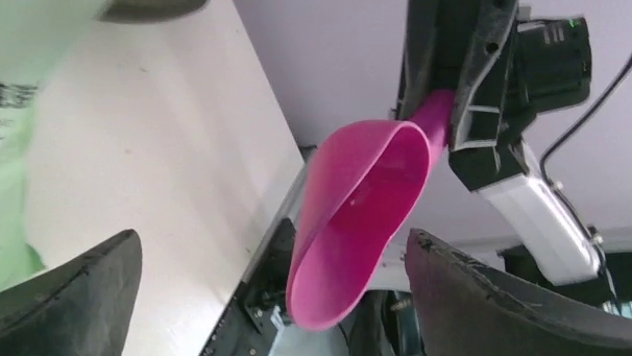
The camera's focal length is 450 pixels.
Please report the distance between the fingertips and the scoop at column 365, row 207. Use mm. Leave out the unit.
73
